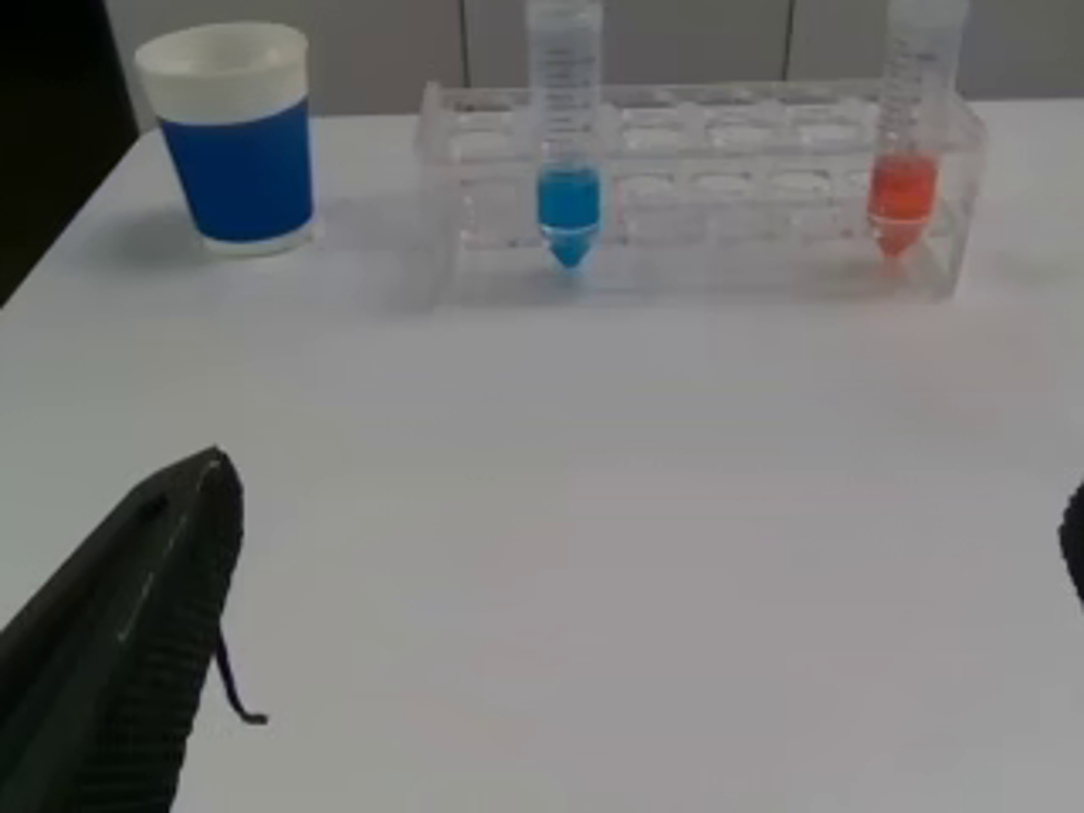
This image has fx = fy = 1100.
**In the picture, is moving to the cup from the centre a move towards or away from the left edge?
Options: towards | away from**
towards

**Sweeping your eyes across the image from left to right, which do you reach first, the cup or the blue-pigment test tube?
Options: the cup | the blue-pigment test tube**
the cup

